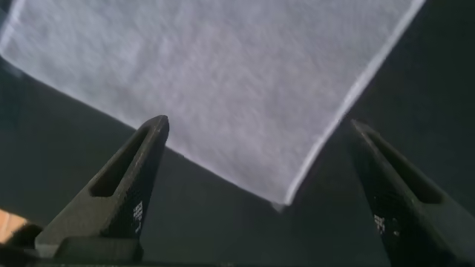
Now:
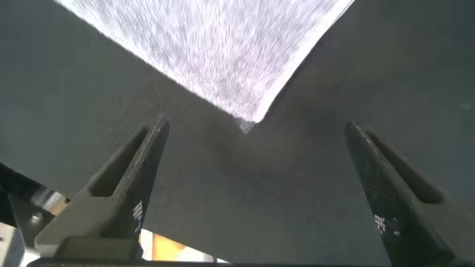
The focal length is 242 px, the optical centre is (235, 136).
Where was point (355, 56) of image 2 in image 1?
[346, 155]
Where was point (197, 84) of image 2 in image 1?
[244, 182]
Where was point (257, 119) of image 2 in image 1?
[288, 202]
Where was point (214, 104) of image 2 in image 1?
[256, 194]
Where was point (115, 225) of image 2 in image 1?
on the gripper
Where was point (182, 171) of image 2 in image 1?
[233, 245]
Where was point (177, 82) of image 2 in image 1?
[231, 182]
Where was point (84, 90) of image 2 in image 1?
[168, 191]
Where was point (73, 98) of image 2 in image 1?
[159, 197]
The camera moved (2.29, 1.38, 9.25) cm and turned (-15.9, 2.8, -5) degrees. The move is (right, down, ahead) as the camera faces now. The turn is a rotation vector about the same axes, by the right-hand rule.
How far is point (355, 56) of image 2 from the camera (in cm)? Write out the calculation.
In image 1: (346, 155)
Lens distortion: small
With the camera's turn undone = (346, 155) rotated by (15.9, -2.8, 5) degrees = (334, 97)
Disparity in y = 97 - 56 = 41 px
Pixels from centre = 97 - 136 = -39 px
Depth = (focal length · move down - pixels from centre · move ahead) / disparity = (242 · 1.38 - (-39) · 9.25) / 41 = (333.96 - (-360.75)) / 41 = 694.71 / 41 = 16.9 cm
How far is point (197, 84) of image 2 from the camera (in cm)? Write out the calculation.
In image 1: (244, 182)
Lens distortion: small
With the camera's turn undone = (244, 182) rotated by (15.9, -2.8, 5) degrees = (231, 114)
Disparity in x = 231 - 197 = 34 px
Pixels from centre = 231 - 235 = -4 px
Depth = (focal length · move right - pixels from centre · move ahead) / disparity = (242 · 2.29 - (-4) · 9.25) / 34 = (554.18 - (-37)) / 34 = 591.18 / 34 = 17.4 cm
